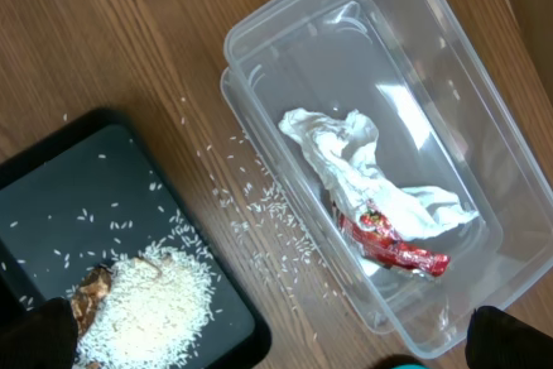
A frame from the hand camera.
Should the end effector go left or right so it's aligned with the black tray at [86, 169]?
left
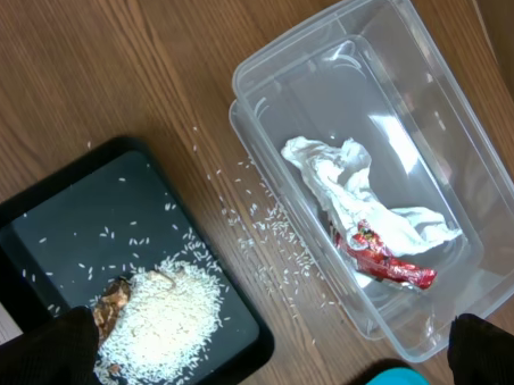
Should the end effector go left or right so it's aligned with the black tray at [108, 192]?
left
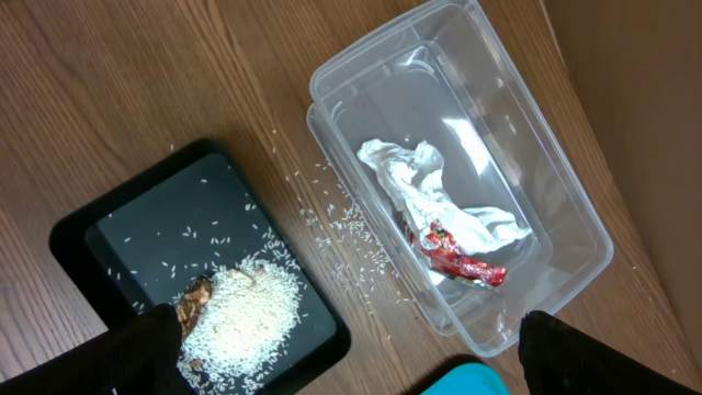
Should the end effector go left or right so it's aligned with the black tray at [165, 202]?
left
